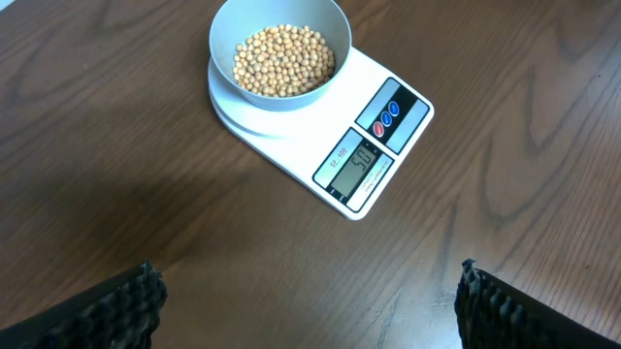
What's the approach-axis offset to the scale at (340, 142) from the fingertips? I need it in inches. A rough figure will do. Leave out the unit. 9
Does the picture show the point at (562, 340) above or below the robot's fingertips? below
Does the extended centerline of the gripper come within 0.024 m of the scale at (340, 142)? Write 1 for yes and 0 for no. 0
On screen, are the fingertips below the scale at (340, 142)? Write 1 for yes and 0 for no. 1
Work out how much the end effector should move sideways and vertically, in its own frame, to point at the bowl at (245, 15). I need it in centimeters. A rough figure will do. 6 left, 8 up
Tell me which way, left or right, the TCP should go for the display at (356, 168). right
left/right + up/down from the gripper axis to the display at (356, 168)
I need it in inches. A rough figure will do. 2 right, 2 down
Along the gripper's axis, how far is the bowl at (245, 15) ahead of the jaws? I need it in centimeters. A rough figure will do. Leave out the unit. 26
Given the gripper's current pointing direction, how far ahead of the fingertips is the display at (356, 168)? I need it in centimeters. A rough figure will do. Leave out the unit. 21
